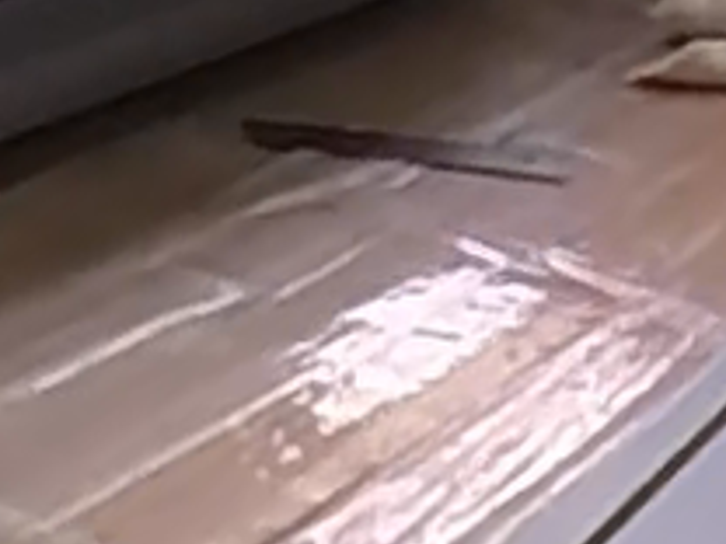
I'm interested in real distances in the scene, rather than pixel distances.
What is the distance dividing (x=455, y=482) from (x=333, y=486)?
0.028 metres

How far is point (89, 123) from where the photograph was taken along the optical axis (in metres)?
0.697

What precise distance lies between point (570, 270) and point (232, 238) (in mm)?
96

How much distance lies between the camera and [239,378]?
1.883ft

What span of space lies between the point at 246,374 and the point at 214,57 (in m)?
0.192

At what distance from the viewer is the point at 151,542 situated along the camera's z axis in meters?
0.508

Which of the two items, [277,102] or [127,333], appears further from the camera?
[277,102]

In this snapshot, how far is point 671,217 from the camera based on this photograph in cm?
67.6

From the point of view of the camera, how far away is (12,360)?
577mm

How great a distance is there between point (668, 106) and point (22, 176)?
0.213 meters

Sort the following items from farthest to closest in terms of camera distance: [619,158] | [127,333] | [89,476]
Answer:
[619,158]
[127,333]
[89,476]

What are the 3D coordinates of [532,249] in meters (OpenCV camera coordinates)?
(0.048, -0.006, 0.654)

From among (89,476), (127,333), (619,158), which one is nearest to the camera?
(89,476)

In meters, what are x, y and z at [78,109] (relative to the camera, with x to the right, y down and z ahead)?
(-0.086, -0.049, 0.698)

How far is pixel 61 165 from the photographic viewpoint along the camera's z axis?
683 mm

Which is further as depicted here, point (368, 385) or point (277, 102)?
point (277, 102)

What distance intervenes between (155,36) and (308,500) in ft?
0.800

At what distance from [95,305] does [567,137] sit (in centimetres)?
18.0

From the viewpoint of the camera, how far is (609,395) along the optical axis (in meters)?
0.563

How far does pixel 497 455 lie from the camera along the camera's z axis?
542 mm

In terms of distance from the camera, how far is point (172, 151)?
0.713m

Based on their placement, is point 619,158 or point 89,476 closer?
point 89,476

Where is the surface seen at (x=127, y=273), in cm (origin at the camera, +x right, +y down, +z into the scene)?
(-6.4, 0.0, 63.1)
